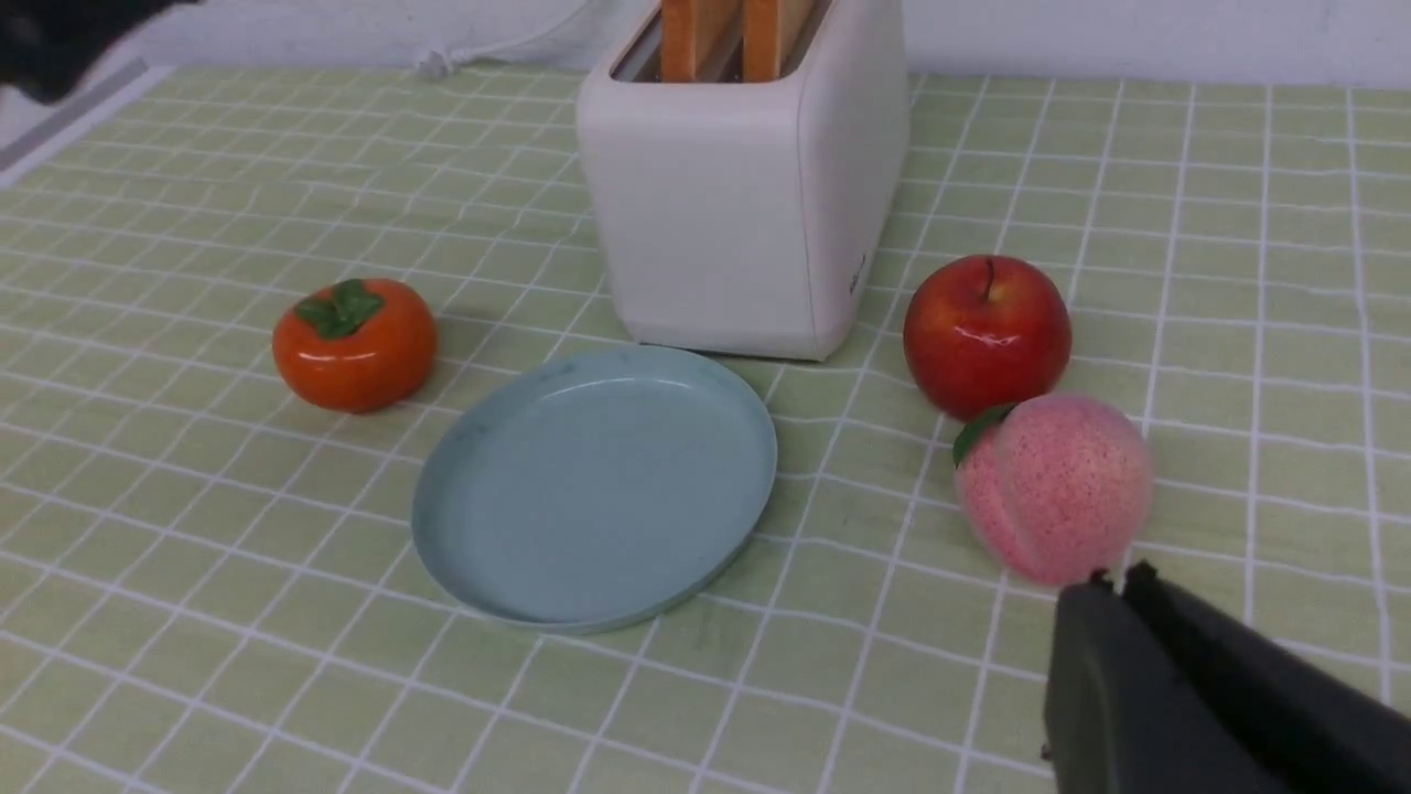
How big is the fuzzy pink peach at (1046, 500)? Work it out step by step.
Real size ≈ 7.8 cm
Opposite edges: (993, 551), (1130, 422)
Size in pixels = √((1130 - 993)² + (551 - 422)²) = 188 px
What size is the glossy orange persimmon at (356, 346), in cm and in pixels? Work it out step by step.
Real size ≈ 9.0 cm
Opposite edges: (286, 382), (430, 310)
Size in pixels = √((430 - 286)² + (382 - 310)²) = 161 px
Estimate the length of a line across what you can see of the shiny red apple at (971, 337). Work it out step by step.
Real size ≈ 7.9 cm
Opposite edges: (906, 361), (1064, 303)
Size in pixels = √((1064 - 906)² + (361 - 303)²) = 168 px
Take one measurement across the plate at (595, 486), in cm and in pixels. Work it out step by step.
Real size ≈ 18.8 cm
Opposite edges: (430, 574), (765, 407)
Size in pixels = √((765 - 430)² + (574 - 407)²) = 374 px
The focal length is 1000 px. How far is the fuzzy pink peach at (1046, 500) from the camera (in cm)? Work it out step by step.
Depth = focal length × real size / size in pixels = 1000 × 7.8 / 188 = 41.5 cm
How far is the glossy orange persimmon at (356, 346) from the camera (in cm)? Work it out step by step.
Depth = focal length × real size / size in pixels = 1000 × 9.0 / 161 = 55.9 cm
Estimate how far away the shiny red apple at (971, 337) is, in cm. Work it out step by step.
Depth = focal length × real size / size in pixels = 1000 × 7.9 / 168 = 47.0 cm
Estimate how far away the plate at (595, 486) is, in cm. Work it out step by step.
Depth = focal length × real size / size in pixels = 1000 × 18.8 / 374 = 50.3 cm
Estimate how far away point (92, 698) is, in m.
0.49
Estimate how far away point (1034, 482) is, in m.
0.41
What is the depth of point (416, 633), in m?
0.48
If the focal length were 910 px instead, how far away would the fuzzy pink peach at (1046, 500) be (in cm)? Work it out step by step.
Depth = focal length × real size / size in pixels = 910 × 7.8 / 188 = 37.8 cm
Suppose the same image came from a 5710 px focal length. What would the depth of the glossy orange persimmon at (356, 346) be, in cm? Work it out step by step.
Depth = focal length × real size / size in pixels = 5710 × 9.0 / 161 = 319.2 cm
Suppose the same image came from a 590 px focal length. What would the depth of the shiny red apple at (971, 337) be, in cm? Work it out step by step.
Depth = focal length × real size / size in pixels = 590 × 7.9 / 168 = 27.7 cm
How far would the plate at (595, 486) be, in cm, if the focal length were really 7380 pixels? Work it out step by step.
Depth = focal length × real size / size in pixels = 7380 × 18.8 / 374 = 371.0 cm
